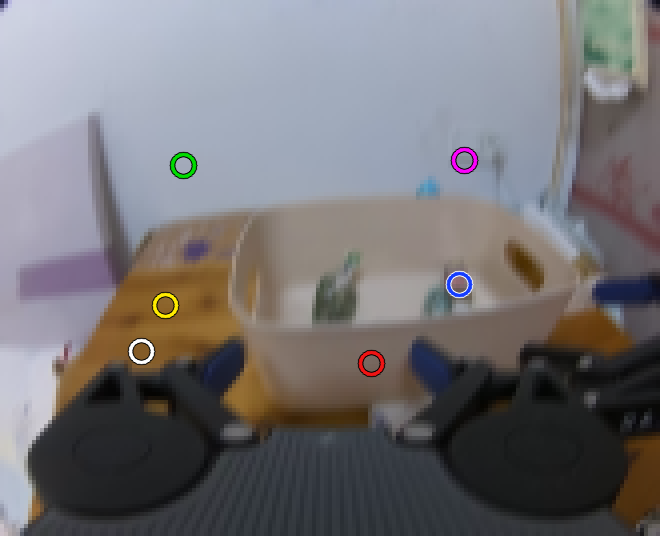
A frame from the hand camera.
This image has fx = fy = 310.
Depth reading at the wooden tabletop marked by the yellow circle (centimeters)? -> ~38.2 centimeters
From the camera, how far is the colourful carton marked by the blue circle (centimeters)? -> ~31.4 centimeters
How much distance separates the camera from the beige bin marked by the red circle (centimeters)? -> ~19.3 centimeters
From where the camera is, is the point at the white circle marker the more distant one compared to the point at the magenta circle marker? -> Nope
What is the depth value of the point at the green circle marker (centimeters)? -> ~56.8 centimeters
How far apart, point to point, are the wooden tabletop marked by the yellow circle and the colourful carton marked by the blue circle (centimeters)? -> ~37.4 centimeters
